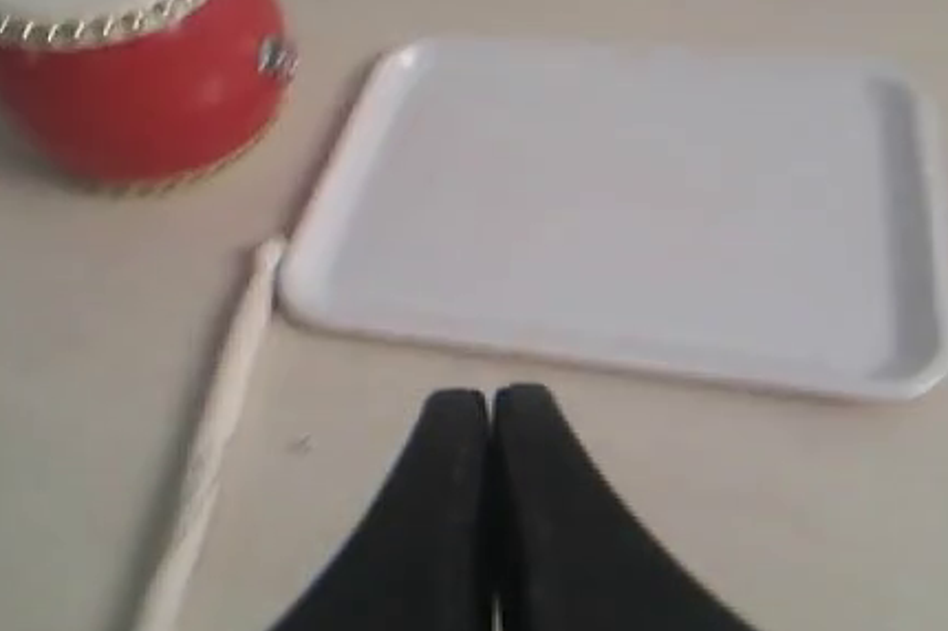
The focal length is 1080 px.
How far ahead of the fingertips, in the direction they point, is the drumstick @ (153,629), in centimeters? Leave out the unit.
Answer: 18.9
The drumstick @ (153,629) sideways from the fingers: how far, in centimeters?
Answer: 10.5 to the left
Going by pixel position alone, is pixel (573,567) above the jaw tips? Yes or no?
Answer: no
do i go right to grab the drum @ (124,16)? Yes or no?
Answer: no
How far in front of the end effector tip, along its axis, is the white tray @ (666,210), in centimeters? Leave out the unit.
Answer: 33.7
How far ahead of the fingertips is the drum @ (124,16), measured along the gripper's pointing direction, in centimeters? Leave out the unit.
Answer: 35.0
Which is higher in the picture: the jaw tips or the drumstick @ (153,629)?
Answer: the jaw tips
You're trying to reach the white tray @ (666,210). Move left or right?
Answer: right
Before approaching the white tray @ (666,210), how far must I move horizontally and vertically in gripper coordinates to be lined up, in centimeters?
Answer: 8.9 to the right and 11.0 down
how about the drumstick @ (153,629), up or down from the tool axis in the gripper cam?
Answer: down
